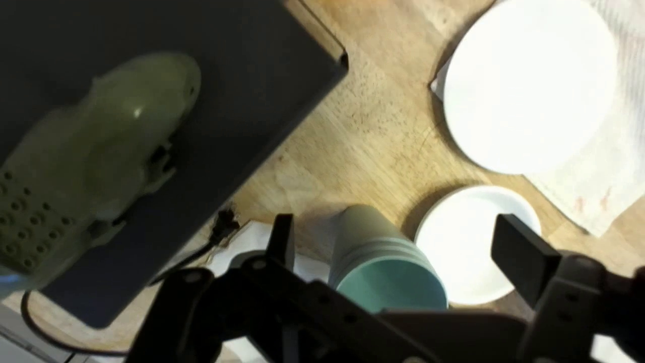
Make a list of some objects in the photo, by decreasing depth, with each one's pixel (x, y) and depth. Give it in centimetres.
white cloth: [593, 187], 41.7 cm
white cloth: [254, 235], 41.7 cm
white plate: [455, 235], 41.3 cm
black cable: [225, 224], 40.8 cm
white plate: [531, 82], 37.9 cm
green crocodile toy: [65, 188], 13.7 cm

